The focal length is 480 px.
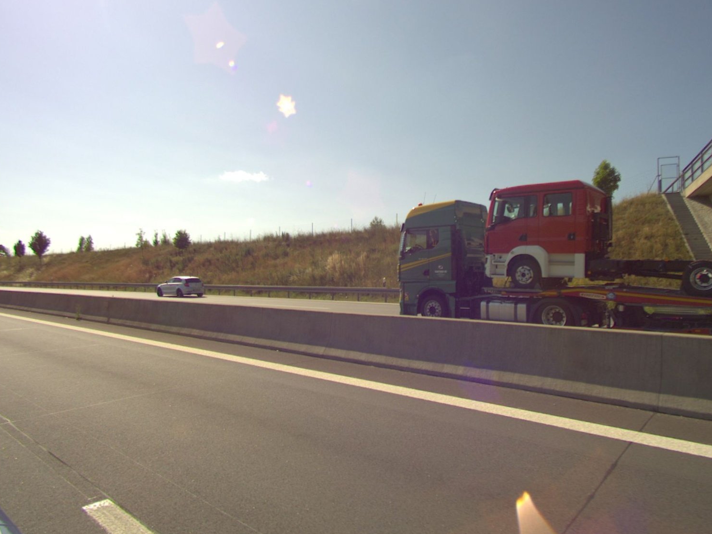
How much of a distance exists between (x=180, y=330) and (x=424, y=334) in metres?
6.87

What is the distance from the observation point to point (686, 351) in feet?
16.1

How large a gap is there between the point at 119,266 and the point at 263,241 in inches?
912

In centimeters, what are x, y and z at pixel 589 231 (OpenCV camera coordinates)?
(565, -85, 1151)

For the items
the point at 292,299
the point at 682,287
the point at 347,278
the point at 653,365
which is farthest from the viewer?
the point at 347,278

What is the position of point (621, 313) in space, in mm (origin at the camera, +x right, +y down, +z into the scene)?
(6126, 1048, 10961)

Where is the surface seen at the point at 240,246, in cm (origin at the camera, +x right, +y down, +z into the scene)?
(-1214, -209, 5040)

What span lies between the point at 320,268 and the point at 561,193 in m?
25.5

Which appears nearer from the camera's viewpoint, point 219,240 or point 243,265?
point 243,265

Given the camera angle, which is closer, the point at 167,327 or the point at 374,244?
the point at 167,327

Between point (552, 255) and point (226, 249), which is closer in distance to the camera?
point (552, 255)

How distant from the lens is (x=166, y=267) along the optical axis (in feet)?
182

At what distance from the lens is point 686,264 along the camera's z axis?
33.7ft

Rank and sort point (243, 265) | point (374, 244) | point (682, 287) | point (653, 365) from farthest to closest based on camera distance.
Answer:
point (243, 265) > point (374, 244) > point (682, 287) > point (653, 365)

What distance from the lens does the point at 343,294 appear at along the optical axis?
32756 millimetres

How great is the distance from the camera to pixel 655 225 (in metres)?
10.6

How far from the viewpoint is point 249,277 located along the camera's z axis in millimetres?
41461

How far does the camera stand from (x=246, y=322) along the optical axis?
9.96 metres

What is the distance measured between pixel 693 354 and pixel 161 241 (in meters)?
71.2

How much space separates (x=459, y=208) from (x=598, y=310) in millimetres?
4637

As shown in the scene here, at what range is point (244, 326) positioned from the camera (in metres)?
9.98

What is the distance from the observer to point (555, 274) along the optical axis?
12.1m

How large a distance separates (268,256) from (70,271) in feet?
136
